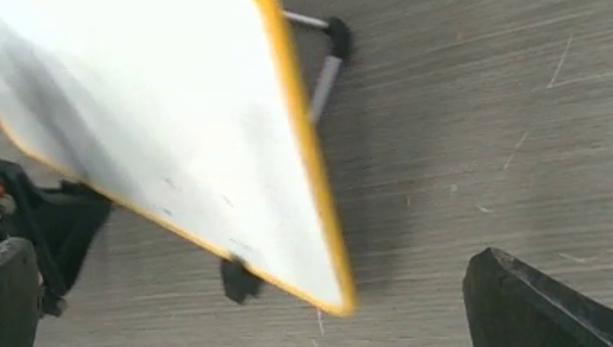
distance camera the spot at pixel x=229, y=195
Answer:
35.7 cm
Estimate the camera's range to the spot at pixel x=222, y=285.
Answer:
44.8 cm
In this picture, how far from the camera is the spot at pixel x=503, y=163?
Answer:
37.3 cm
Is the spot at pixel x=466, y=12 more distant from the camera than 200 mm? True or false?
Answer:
true
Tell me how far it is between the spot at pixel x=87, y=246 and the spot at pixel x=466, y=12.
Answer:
27.0 cm
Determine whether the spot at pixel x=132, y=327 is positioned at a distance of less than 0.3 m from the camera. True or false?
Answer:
false
